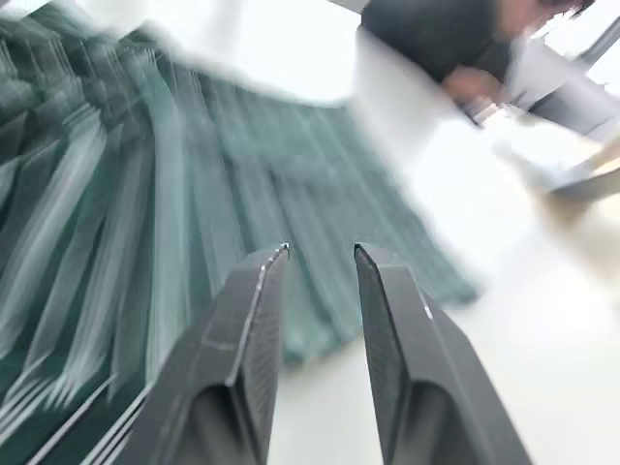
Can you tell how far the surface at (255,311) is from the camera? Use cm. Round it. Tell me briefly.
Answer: The depth is 6 centimetres.
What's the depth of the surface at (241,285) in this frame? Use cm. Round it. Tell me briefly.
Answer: Looks like 7 centimetres.
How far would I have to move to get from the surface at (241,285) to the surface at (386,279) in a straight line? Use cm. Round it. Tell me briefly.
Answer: Roughly 3 centimetres in a straight line.
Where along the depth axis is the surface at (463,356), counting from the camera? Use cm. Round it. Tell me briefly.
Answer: Somewhere near 6 centimetres.
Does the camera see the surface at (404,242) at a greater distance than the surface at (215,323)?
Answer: yes
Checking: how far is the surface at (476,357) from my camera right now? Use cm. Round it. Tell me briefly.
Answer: I'd estimate 6 centimetres.
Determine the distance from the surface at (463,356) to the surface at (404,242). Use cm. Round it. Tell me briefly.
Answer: About 25 centimetres.
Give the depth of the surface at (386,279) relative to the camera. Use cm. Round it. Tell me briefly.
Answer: It's 7 centimetres away.
